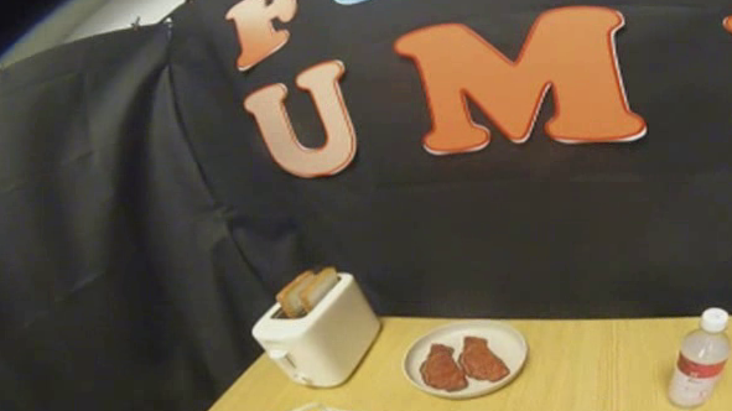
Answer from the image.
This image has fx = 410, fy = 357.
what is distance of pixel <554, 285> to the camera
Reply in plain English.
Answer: Looks like 649 mm.
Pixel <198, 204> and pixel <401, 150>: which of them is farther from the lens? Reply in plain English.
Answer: Pixel <198, 204> is further.
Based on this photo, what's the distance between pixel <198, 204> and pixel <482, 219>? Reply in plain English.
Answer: I get 720 mm.
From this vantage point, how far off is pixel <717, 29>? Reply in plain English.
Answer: Maybe 348 mm.
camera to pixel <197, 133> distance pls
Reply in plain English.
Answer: I'd estimate 991 mm.
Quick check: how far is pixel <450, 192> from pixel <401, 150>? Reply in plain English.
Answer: My estimate is 120 mm.
